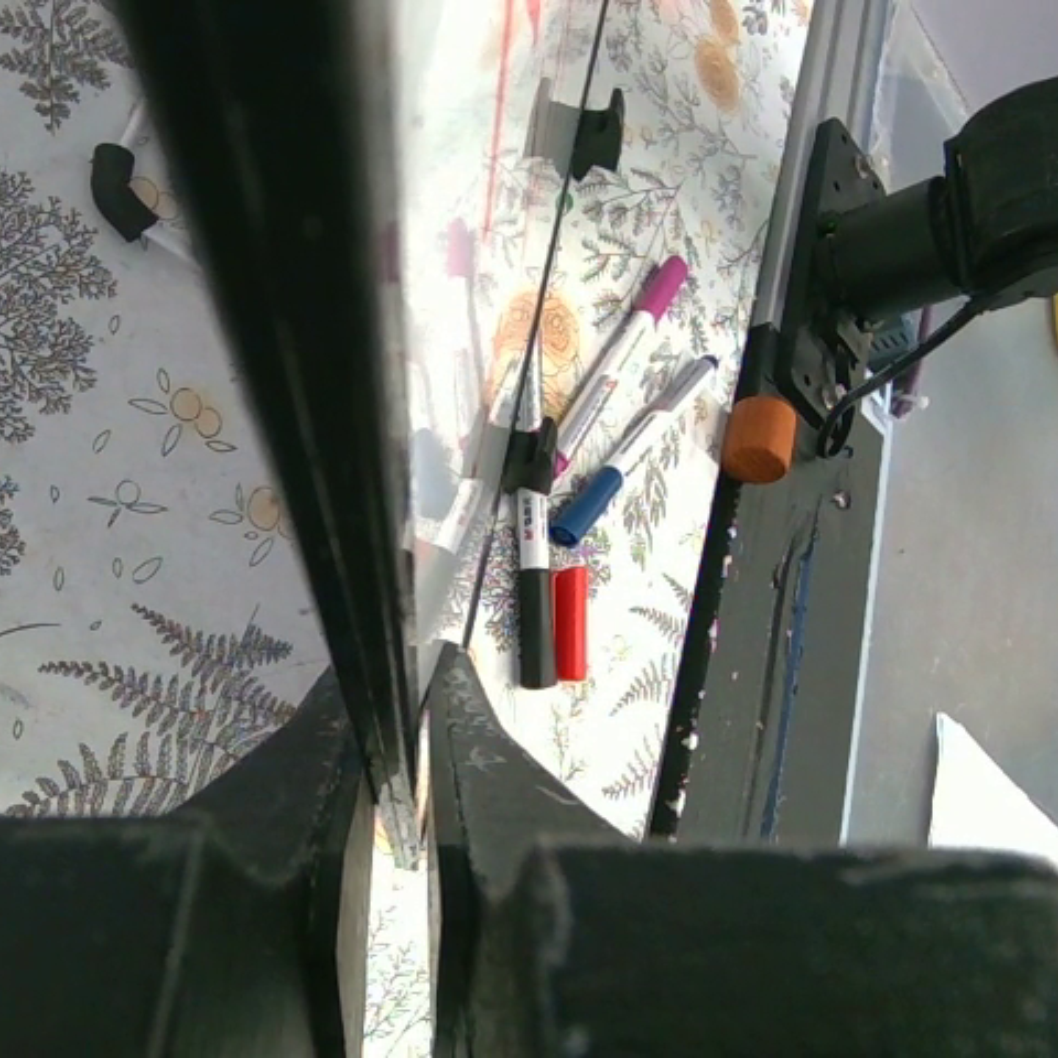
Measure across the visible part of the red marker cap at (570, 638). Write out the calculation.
Physical size ≈ 4.0 cm
Edge pixels: (570, 567), (570, 679)
Size in pixels = 679 - 567 = 112 px
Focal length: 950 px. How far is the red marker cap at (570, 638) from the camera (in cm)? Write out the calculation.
Depth = focal length × physical size / size in pixels = 950 × 4.0 / 112 = 33.9 cm
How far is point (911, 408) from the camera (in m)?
0.570
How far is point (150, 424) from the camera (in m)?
0.256
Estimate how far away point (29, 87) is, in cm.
24.8
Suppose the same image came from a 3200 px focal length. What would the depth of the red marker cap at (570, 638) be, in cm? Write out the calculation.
Depth = focal length × physical size / size in pixels = 3200 × 4.0 / 112 = 114.3 cm
